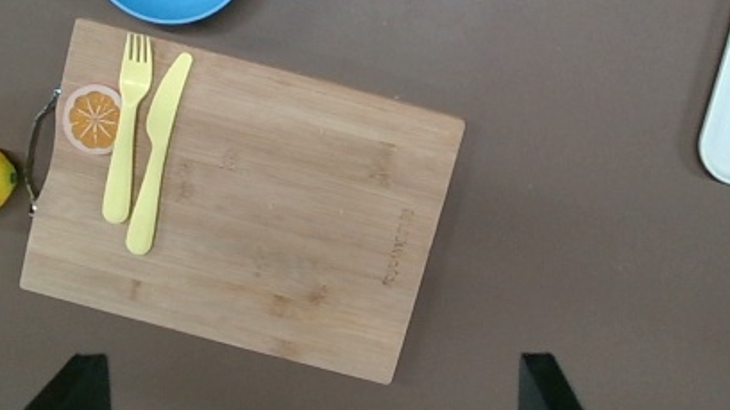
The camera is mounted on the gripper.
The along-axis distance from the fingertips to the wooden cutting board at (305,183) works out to 40.9 centimeters.
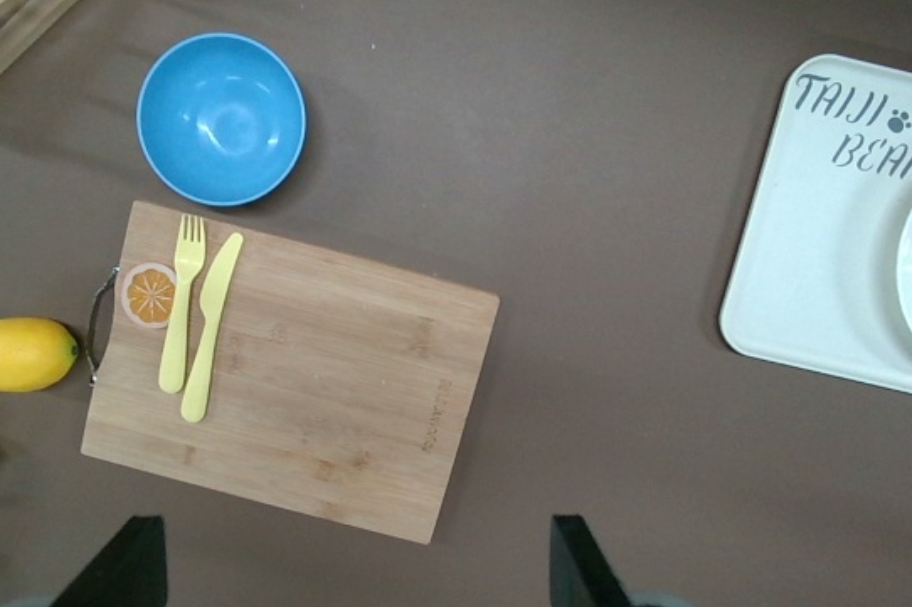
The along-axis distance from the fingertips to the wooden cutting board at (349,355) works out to 40.9 centimeters.
